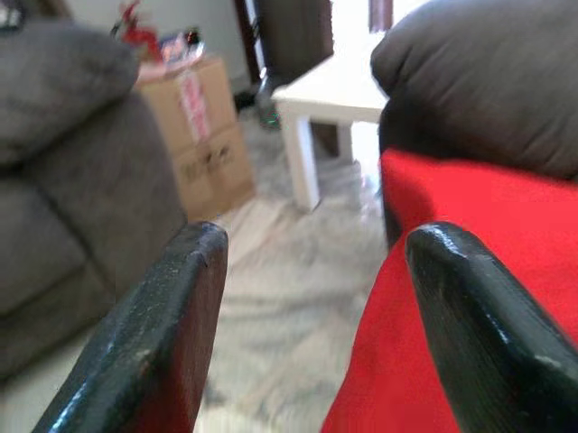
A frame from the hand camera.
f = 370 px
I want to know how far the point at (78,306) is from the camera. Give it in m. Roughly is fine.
around 0.71 m
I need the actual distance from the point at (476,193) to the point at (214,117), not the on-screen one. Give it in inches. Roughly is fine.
around 29 in
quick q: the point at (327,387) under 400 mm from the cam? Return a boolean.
false
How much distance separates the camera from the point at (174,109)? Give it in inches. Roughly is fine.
around 33 in
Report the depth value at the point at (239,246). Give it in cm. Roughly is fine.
around 93 cm
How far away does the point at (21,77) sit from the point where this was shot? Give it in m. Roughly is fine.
around 0.50 m
